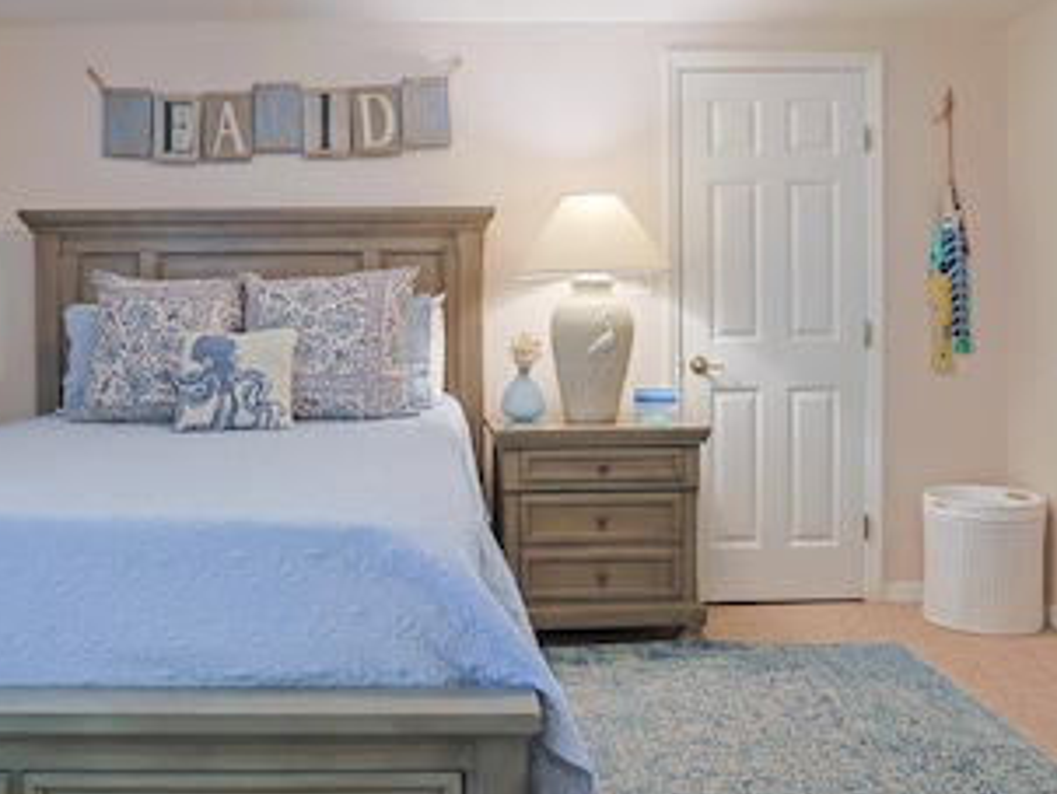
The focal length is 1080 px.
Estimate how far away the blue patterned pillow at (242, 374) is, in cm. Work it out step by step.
Endpoints: (176, 380), (294, 380)
Actual size ≈ 33.5 cm
Size in pixels = 294 − 176 = 118 px
Depth = focal length × actual size / size in pixels = 1080 × 33.5 / 118 = 306.6 cm
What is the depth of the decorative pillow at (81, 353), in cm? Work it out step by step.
Endpoints: (80, 302), (76, 418)
Actual size ≈ 37.7 cm
Size in pixels = √((80 − 76)² + (418 − 302)²) = 116 px
Depth = focal length × actual size / size in pixels = 1080 × 37.7 / 116 = 351.0 cm
